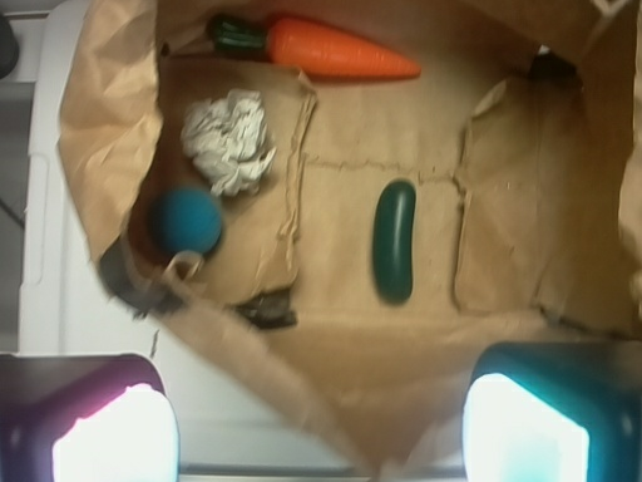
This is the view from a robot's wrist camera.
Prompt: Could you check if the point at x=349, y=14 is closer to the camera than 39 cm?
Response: yes

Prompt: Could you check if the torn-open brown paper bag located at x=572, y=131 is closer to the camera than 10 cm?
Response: no

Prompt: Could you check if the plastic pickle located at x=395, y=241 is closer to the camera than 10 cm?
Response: no

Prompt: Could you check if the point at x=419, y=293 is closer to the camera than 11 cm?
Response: no

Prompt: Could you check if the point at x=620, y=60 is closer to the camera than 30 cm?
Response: yes

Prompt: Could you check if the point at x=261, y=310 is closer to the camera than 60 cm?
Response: yes

